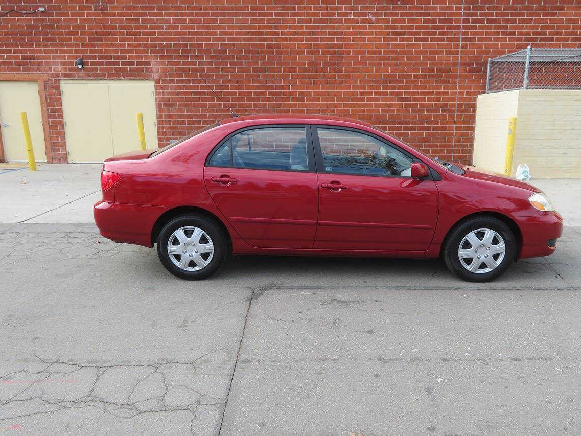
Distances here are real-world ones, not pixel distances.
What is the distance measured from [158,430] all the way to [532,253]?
3836 mm

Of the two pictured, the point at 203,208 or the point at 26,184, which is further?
the point at 26,184

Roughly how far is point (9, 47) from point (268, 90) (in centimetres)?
638

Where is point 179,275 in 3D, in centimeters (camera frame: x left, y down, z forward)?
(109, 56, 491)

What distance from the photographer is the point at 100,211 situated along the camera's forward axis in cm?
487

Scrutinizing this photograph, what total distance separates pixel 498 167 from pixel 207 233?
26.7 ft

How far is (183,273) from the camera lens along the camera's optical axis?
4.89 meters

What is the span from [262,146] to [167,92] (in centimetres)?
820

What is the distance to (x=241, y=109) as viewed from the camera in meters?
12.2

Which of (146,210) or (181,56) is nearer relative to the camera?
(146,210)

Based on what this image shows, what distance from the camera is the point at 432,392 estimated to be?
3.08 metres

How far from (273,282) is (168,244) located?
1.09 m

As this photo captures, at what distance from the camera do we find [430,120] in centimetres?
1209

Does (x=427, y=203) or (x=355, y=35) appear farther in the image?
(x=355, y=35)

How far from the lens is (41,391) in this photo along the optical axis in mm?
3108

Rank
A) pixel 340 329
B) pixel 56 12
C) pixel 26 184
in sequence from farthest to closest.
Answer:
1. pixel 56 12
2. pixel 26 184
3. pixel 340 329

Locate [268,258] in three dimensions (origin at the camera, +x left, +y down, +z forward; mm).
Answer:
(255, 466, 5671)

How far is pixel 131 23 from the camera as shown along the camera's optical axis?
11.9 meters

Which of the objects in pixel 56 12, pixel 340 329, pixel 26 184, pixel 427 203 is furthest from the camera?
pixel 56 12

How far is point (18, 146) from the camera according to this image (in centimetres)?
1292

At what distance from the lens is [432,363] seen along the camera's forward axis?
3.41 m

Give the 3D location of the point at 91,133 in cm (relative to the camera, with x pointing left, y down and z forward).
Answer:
(504, -214, 1270)

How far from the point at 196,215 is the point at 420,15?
913 centimetres
